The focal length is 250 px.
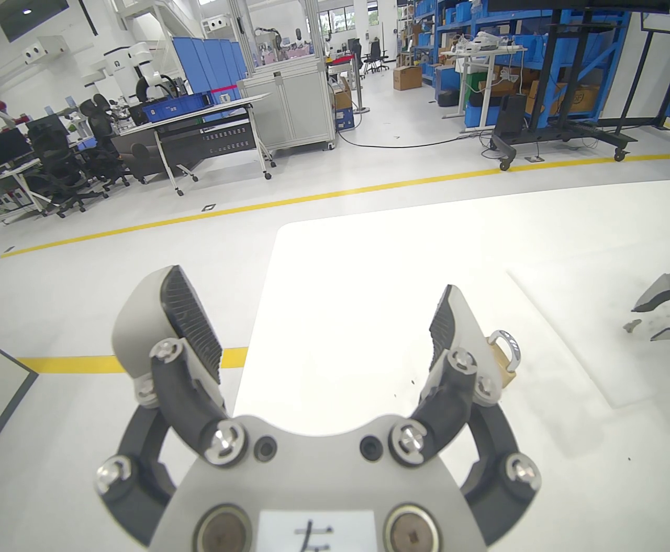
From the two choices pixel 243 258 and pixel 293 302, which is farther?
pixel 243 258

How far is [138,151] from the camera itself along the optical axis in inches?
120.72

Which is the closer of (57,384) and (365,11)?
(57,384)

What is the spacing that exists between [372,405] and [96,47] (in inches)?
312.19

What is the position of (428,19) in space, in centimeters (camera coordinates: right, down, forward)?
(206.2, -515.9, 462.7)

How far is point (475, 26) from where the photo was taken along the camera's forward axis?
9.388 ft

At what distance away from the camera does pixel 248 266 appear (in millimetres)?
1635

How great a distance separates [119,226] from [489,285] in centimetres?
323.3

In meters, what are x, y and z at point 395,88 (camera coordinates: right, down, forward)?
(1.480, -3.994, 5.141)

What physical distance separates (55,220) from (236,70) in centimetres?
571.9

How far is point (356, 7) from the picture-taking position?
521.8cm

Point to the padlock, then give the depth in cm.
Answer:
(504, 356), 25.0 cm

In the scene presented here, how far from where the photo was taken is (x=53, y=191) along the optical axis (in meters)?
2.970

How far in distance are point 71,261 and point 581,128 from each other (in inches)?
181.66

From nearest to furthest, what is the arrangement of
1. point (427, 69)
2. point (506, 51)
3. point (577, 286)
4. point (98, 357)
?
1. point (577, 286)
2. point (98, 357)
3. point (506, 51)
4. point (427, 69)

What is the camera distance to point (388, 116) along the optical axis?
11.845 ft

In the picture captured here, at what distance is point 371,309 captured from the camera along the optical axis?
1.146 ft

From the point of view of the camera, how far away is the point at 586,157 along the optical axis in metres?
1.879
